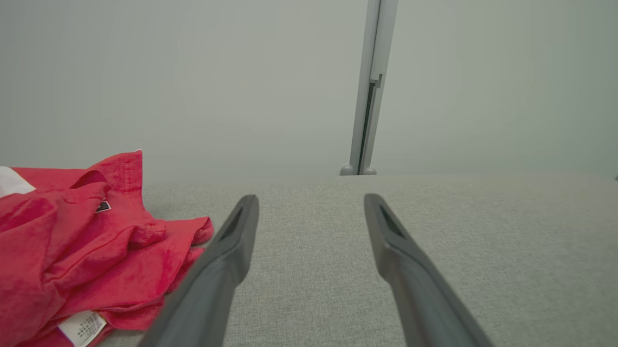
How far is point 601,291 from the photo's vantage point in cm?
23.4

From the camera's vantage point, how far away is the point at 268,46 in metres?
0.643

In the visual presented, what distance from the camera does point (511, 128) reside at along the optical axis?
0.776 metres

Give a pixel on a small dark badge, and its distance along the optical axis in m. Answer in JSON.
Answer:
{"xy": [102, 206], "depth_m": 0.248}

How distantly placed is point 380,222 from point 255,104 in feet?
2.175

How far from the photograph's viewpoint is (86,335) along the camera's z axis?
186mm

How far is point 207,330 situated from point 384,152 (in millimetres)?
772

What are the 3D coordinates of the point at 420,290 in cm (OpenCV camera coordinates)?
(2.7, 2.9, 6.3)

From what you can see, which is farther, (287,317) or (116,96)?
(116,96)

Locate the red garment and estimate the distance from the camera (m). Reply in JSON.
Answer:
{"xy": [50, 259], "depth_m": 0.175}

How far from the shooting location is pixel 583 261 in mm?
270

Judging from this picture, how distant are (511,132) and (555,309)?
73.3 cm

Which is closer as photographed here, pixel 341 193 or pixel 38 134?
pixel 341 193

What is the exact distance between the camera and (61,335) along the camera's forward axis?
18.4 centimetres

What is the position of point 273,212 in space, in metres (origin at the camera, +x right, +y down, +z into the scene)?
(-0.046, 0.051, 0.350)

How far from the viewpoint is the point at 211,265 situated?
0.073 m

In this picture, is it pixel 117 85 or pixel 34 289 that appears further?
pixel 117 85

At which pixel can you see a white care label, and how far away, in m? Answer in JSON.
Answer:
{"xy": [82, 329], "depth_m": 0.189}

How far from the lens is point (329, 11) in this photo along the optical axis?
622mm

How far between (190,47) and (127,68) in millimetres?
157
